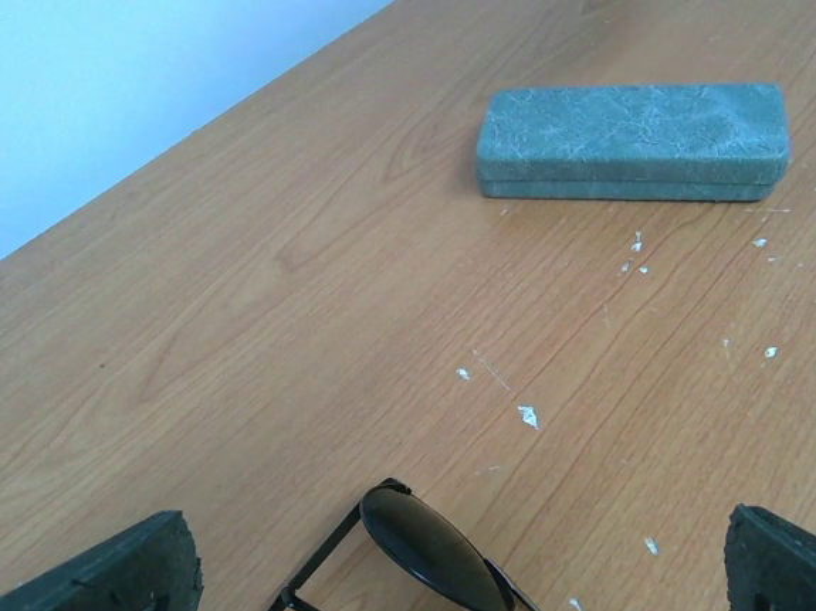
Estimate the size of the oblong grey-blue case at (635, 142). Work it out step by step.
Actual size ≈ 15.6 cm
Edge pixels: (478, 142), (788, 142)
Apparent size = 788 − 478 = 310 px
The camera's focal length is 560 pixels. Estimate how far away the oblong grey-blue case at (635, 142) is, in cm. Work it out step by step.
Depth = focal length × actual size / apparent size = 560 × 15.6 / 310 = 28.2 cm
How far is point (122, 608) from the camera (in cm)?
7.5
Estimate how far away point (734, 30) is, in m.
0.397
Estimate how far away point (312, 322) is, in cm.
30.1
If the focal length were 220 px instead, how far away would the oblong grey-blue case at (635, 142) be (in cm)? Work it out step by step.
Depth = focal length × actual size / apparent size = 220 × 15.6 / 310 = 11.1 cm
